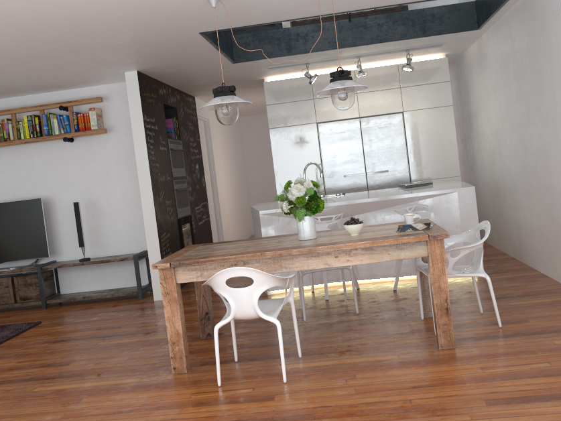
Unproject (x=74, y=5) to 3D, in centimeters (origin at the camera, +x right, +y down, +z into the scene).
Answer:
(-138, -138, 398)

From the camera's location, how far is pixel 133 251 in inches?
281

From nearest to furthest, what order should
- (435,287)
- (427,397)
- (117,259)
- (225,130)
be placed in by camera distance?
1. (427,397)
2. (435,287)
3. (117,259)
4. (225,130)

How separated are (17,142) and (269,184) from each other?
20.3ft

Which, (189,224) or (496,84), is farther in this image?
(189,224)

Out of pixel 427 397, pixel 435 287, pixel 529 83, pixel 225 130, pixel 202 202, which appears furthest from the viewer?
pixel 225 130

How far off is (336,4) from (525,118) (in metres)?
2.15

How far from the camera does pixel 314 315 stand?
5028 millimetres

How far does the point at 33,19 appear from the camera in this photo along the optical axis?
421cm

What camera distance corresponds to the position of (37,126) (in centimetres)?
695

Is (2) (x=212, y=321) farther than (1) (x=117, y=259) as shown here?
No

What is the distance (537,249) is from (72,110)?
208 inches

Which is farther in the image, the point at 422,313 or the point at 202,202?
the point at 202,202

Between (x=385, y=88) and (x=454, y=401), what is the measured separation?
5325 mm

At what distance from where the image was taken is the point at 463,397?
9.78 ft

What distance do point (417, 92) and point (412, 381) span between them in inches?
199

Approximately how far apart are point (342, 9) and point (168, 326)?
9.46ft

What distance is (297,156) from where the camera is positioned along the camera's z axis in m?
7.80

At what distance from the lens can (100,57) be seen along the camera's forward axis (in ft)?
18.3

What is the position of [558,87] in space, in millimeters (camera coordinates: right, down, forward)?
(2165, -957, 4550)

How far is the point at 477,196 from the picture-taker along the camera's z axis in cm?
793

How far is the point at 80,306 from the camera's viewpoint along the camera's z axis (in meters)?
6.79

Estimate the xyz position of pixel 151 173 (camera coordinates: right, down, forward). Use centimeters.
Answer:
(-140, -41, 651)
